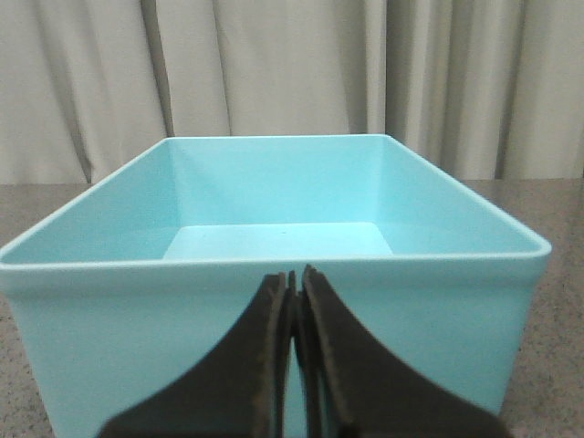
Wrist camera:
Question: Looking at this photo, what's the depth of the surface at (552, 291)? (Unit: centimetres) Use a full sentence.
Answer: Judging by eye, the surface at (552, 291) is 35.8 centimeters from the camera.

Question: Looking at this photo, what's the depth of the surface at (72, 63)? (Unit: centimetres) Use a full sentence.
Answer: Judging by eye, the surface at (72, 63) is 64.6 centimeters from the camera.

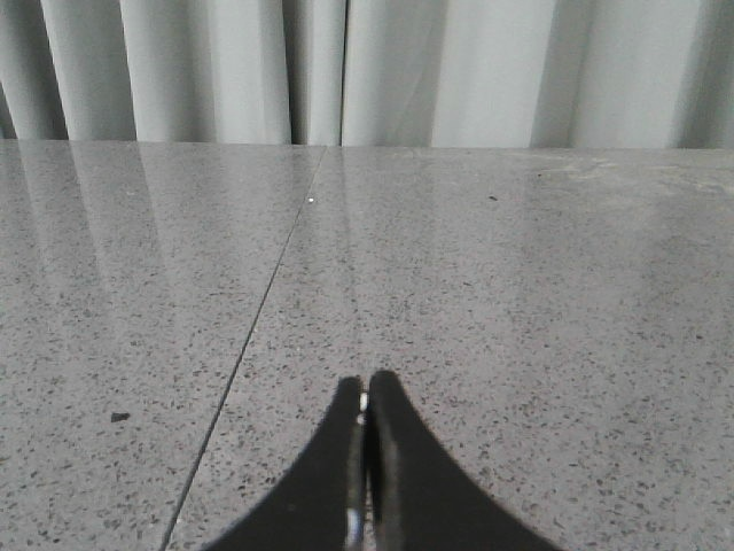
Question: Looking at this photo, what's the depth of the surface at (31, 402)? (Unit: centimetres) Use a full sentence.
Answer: Judging by eye, the surface at (31, 402) is 24.9 centimeters from the camera.

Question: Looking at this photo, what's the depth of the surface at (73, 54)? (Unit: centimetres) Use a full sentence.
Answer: Judging by eye, the surface at (73, 54) is 66.6 centimeters from the camera.

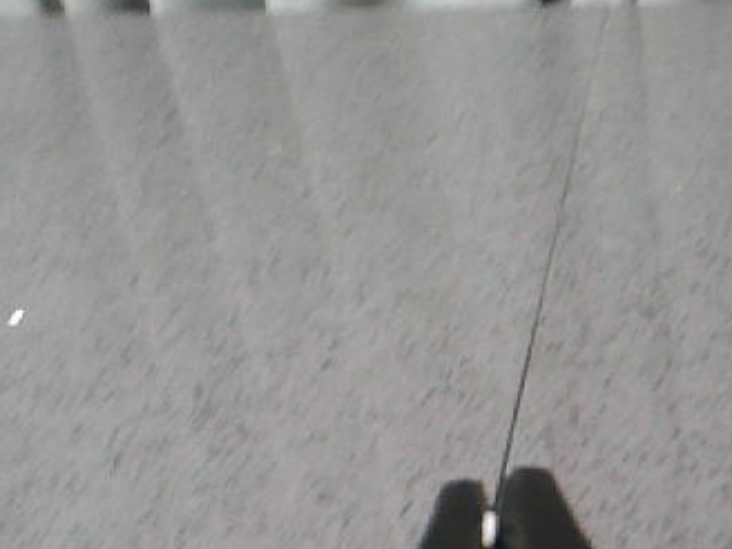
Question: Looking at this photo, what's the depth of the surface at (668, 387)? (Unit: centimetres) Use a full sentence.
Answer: Judging by eye, the surface at (668, 387) is 37.5 centimeters from the camera.

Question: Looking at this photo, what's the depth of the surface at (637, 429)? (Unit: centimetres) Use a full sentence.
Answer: Judging by eye, the surface at (637, 429) is 36.0 centimeters from the camera.

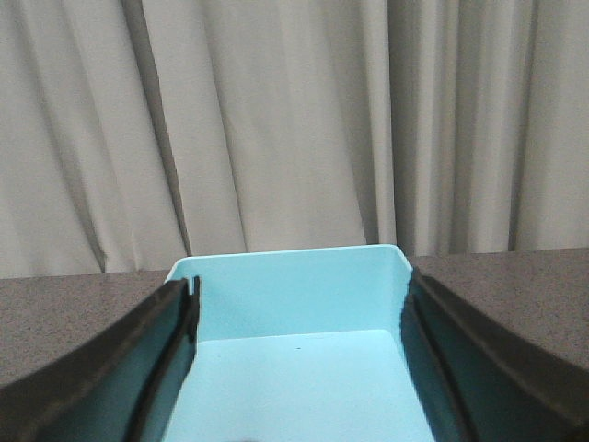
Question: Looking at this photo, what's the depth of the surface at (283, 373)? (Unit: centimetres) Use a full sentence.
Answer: Judging by eye, the surface at (283, 373) is 44.9 centimeters from the camera.

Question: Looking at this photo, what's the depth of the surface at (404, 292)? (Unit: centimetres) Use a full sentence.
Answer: Judging by eye, the surface at (404, 292) is 43.9 centimeters from the camera.

